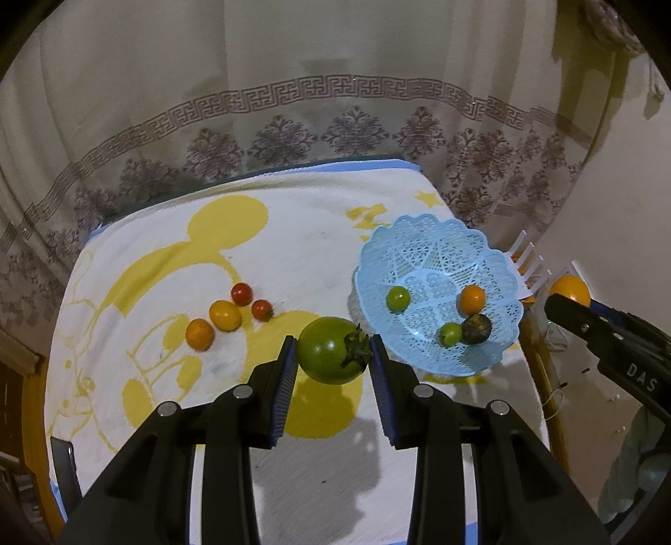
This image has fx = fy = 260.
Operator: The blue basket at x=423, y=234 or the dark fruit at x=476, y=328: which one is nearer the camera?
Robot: dark fruit
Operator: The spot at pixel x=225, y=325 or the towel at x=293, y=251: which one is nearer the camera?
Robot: spot at pixel x=225, y=325
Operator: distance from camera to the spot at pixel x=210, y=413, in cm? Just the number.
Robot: 6
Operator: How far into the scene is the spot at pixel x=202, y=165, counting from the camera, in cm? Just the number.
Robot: 47
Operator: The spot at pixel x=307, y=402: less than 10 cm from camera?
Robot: no
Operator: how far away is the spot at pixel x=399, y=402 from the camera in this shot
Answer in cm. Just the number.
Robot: 7
